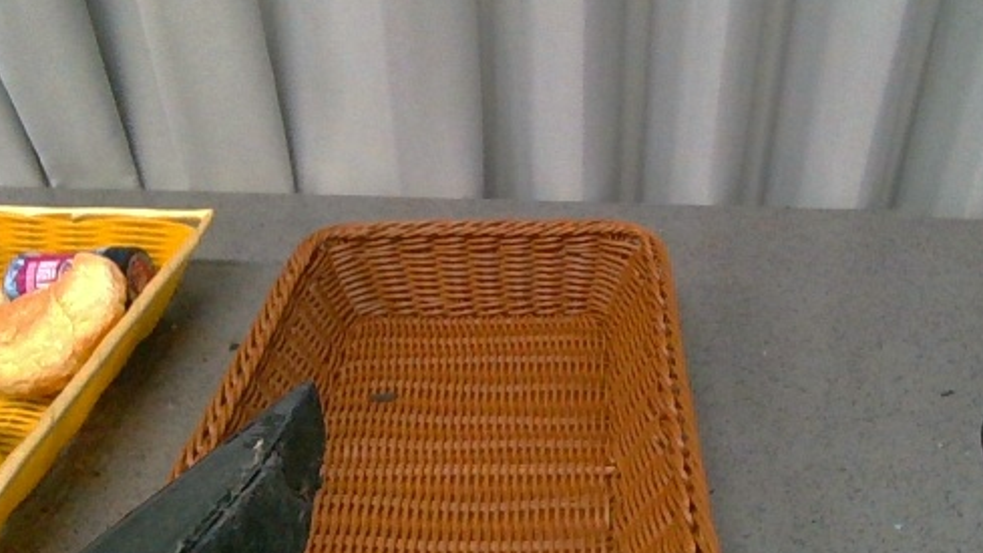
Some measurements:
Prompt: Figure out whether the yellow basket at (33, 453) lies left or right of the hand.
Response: left

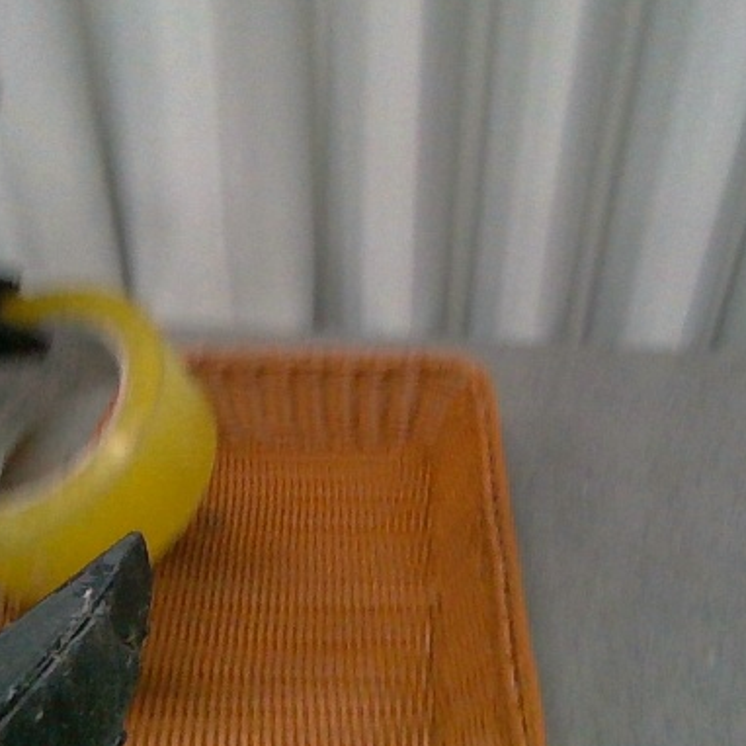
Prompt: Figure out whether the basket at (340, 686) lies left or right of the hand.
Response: left

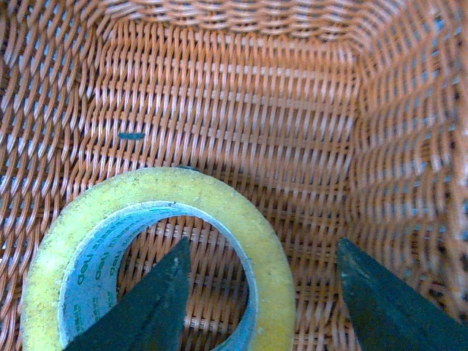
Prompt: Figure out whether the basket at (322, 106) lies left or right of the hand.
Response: right

